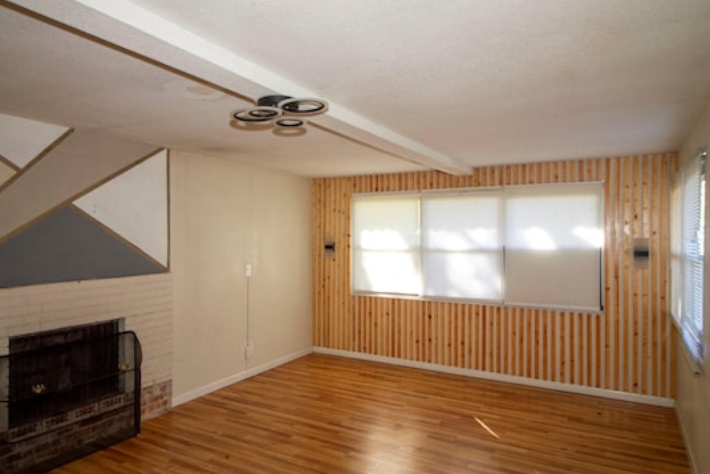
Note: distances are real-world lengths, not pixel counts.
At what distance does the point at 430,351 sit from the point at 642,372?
2315 mm

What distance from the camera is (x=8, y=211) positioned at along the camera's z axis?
3321mm

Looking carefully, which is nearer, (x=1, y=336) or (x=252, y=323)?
(x=1, y=336)

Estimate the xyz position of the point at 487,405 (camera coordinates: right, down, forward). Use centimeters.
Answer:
(136, 173, 487)

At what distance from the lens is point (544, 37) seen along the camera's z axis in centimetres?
204

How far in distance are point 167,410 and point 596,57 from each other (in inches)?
179

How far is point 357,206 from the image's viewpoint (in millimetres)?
6721

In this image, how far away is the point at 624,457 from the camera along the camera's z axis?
12.4 ft

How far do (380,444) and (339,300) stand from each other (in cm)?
307

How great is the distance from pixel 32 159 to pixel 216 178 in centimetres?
197

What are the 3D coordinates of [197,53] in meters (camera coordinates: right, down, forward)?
(-0.68, -0.78, 1.96)

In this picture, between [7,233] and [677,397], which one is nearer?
[7,233]

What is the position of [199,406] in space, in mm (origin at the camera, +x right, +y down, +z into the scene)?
(-1586, 1731, 4679)

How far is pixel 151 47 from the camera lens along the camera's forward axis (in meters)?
1.84

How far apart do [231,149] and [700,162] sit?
3801mm

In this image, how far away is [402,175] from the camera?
6397 millimetres

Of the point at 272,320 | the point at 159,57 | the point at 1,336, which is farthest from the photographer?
the point at 272,320

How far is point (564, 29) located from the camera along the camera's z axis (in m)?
1.97

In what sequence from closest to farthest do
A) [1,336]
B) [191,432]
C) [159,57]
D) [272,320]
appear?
1. [159,57]
2. [1,336]
3. [191,432]
4. [272,320]

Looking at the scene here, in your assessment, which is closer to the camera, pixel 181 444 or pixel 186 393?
pixel 181 444

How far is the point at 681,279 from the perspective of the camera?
4.12 metres

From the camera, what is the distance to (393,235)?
255 inches

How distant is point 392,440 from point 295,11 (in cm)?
346
